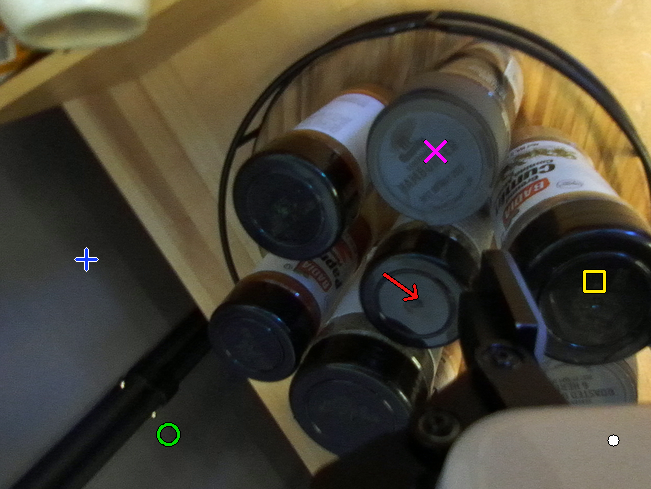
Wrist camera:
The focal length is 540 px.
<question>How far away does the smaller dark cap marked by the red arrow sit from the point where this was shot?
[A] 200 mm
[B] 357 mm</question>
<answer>[A]</answer>
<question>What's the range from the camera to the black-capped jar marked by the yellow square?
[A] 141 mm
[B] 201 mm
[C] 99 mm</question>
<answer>[A]</answer>
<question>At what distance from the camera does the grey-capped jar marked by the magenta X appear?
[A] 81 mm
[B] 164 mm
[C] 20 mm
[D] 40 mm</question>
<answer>[B]</answer>
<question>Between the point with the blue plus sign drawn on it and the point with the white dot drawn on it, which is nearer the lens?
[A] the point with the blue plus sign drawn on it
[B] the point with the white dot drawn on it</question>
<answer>[B]</answer>
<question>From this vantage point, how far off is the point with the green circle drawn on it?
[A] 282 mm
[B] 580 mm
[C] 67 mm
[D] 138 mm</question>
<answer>[B]</answer>
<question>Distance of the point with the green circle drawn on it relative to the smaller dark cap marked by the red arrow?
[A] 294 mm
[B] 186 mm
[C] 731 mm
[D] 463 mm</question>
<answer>[D]</answer>
